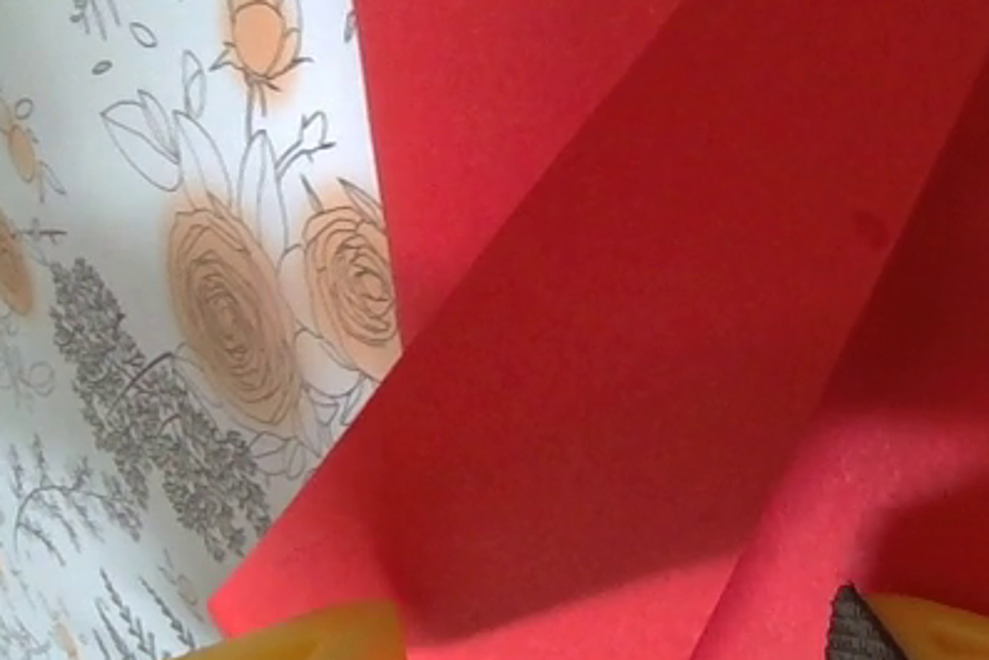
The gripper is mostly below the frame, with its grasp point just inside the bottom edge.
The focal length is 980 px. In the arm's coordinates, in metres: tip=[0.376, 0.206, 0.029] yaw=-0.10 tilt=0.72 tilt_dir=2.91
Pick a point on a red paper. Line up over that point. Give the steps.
Red paper: pixel (551, 481)
Going straight down, the gripper lands at: (638, 627)
Error right in the image ≈ -0.008 m
Error up in the image ≈ 0.015 m
Image right, in the arm's axes = (cos(yaw), sin(yaw)) = (cos(-0.10), sin(-0.10)) = (0.995, -0.100)
Image up, in the arm's axes = (-sin(yaw), cos(yaw)) = (0.100, 0.995)
Move = error right · image right + error up · image up = -0.008 · (0.995, -0.100) + 0.015 · (0.100, 0.995) = (-0.006, 0.016) m
New position = tip + move = (0.376, 0.206) + (-0.006, 0.016) = (0.370, 0.222) m
Length of the move = √((-0.006)² + 0.016²) = 0.017 m
Lined up already (within 0.02 m)? 0.017 < 0.02, so yes
